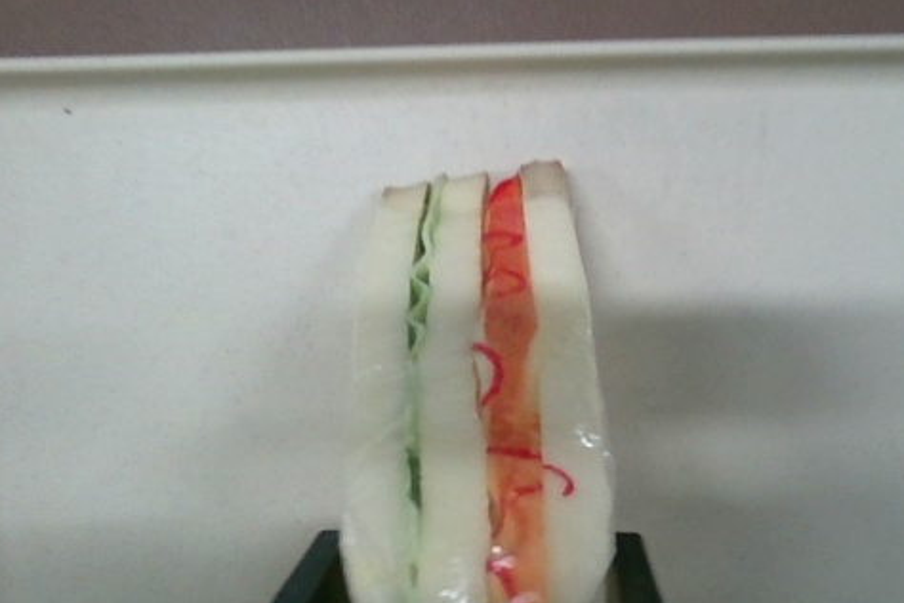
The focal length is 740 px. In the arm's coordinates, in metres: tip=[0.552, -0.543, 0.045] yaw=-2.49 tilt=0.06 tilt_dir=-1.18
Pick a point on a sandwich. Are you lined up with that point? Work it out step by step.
Sandwich: pixel (477, 470)
Going straight down, the gripper lands at: (484, 563)
Gap right in the picture ≈ 0.001 m
Gap up in the picture ≈ 0.029 m
Picture right, in the arm's axes = (cos(yaw), sin(yaw)) = (cos(-2.49), sin(-2.49)) = (-0.795, -0.606)
Picture up, in the arm's axes = (-sin(yaw), cos(yaw)) = (0.606, -0.795)
Move = gap right × picture right + gap up × picture up = 0.001 × (-0.795, -0.606) + 0.029 × (0.606, -0.795) = (0.017, -0.024) m
New position = tip + move = (0.552, -0.543) + (0.017, -0.024) = (0.569, -0.567) m
Distance to move = √(0.017² + (-0.024)²) = 0.029 m
Lined up (within 0.02 m)? 0.029 ≥ 0.02, so no
